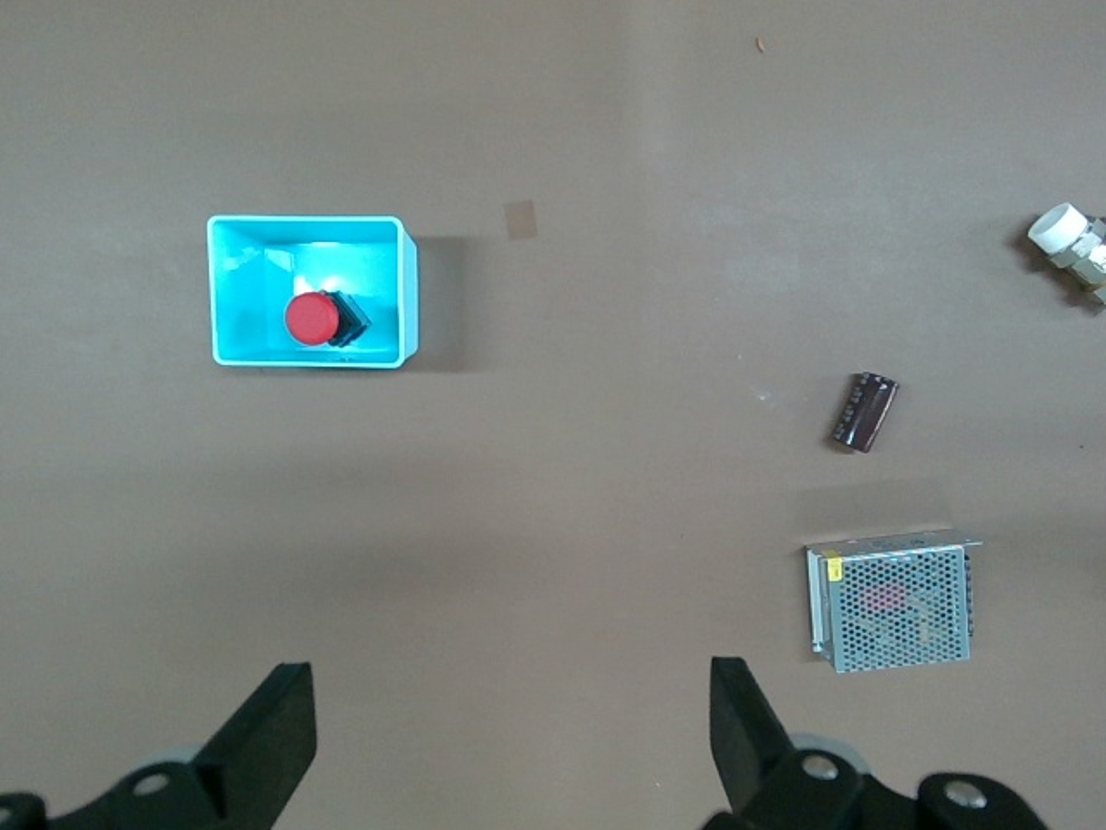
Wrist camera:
i want the red button at pixel x=313, y=312 where the box at pixel x=266, y=260 is. how far left/right, up/down and forward/back in camera terms? (Unit: centimeters)
Answer: left: 6.5 cm / up: 5.5 cm / forward: 7.1 cm
Is the red button less than 2 cm wide?
Answer: no
